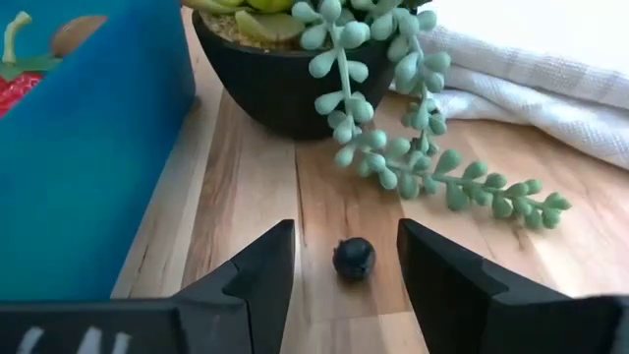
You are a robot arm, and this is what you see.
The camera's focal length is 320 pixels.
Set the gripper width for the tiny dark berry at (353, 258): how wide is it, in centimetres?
Around 1.5 centimetres.
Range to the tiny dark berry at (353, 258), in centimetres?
Around 10.7 centimetres.
